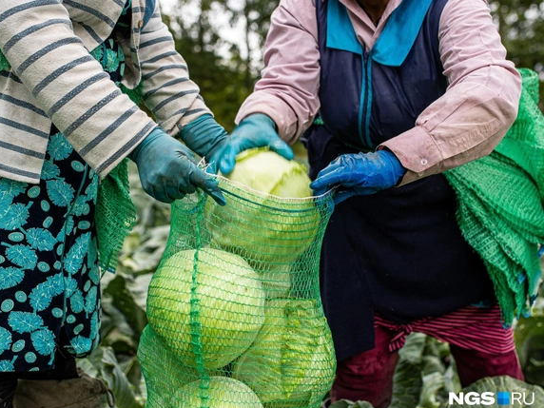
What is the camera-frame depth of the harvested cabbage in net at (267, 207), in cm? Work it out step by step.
Edges: (264, 148), (264, 264)
Real size across the view: about 29.2 cm
Size in pixels = 264 - 148 = 116 px
Focal length: about 600 px
Distance from the camera = focal length * real size / size in pixels = 600 * 29.2 / 116 = 151.0 cm
